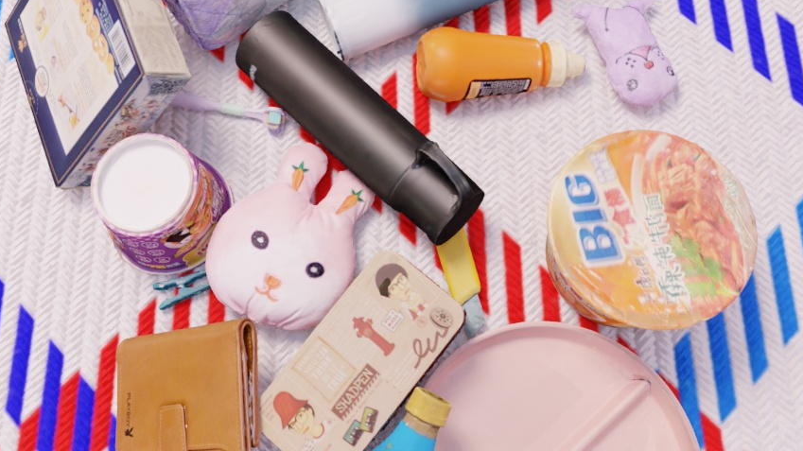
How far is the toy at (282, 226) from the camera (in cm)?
72.5
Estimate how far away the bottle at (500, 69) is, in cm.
77.1
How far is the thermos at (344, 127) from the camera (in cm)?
73.1
